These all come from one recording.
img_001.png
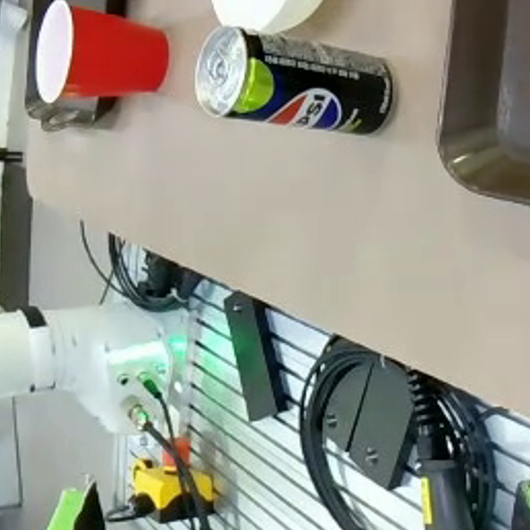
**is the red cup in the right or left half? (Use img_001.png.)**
left

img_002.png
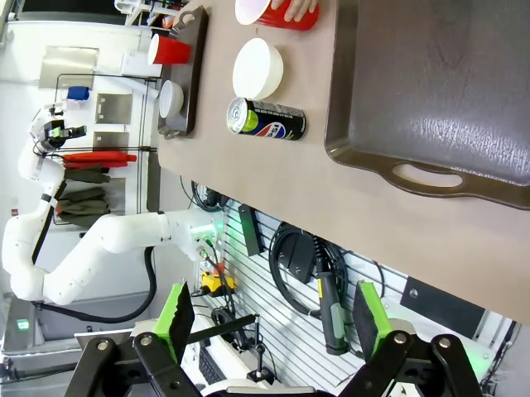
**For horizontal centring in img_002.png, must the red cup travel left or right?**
right

